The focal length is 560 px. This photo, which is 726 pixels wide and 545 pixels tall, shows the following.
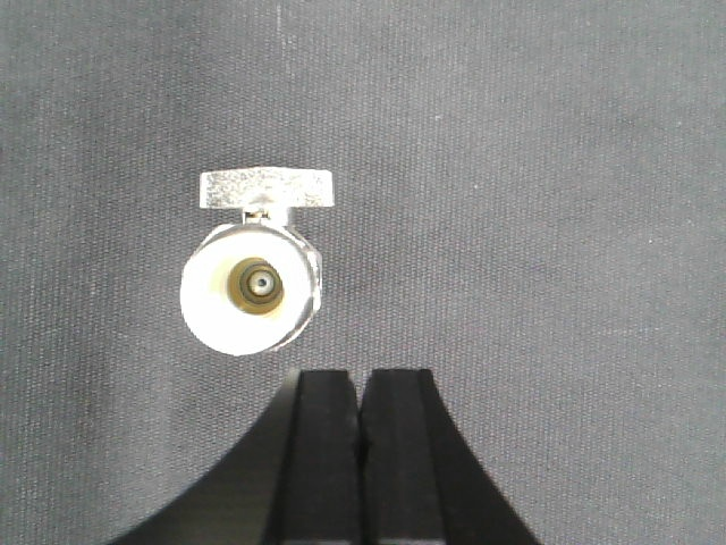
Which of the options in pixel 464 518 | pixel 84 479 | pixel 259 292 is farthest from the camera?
pixel 84 479

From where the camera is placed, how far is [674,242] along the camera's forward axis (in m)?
0.259

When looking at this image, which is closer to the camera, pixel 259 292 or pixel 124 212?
pixel 259 292

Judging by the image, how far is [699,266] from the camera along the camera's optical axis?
26.0cm

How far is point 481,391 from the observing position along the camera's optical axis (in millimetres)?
255

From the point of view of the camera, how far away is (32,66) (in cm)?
24.2

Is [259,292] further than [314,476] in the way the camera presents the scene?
Yes

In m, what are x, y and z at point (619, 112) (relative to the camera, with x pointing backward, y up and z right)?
(-0.256, 0.061, 0.123)

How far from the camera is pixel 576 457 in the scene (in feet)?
0.844

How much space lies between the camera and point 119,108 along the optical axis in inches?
9.80

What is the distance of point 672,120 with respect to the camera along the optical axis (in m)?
0.258

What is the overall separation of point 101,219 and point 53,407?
0.085 metres

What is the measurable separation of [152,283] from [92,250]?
30mm

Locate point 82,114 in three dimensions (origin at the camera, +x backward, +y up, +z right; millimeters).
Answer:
(-249, 58, -117)

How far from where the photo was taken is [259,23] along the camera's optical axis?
24.9 cm

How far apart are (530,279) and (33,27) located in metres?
0.242

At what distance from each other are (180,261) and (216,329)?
3.73 inches

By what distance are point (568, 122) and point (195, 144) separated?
0.551 feet

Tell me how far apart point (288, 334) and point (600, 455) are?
175 millimetres

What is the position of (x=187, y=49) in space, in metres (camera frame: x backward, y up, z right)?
(-0.249, 0.087, -0.071)

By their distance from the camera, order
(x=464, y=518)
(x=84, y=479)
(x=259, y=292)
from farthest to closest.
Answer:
(x=84, y=479), (x=259, y=292), (x=464, y=518)

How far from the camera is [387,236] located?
0.832 ft

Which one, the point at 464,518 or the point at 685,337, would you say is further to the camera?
the point at 685,337
